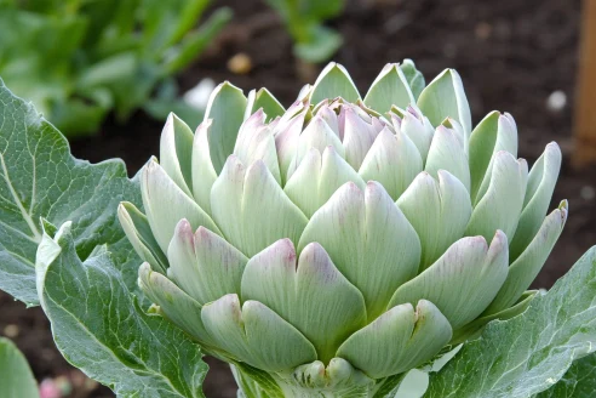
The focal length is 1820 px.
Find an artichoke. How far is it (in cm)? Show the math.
Pixel: (341, 221)
Edges: (130, 239), (562, 206)
Span in the image = sqrt((562 - 130)^2 + (239 - 206)^2) = 433 px
Real span ≈ 10.6 cm
Depth = focal length * real span / span in the image = 1820 * 10.6 / 433 = 44.6 cm
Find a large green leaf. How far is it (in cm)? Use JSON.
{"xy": [21, 181], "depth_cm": 51.3}
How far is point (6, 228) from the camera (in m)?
0.512
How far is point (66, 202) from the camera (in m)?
0.519
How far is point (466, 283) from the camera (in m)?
0.443
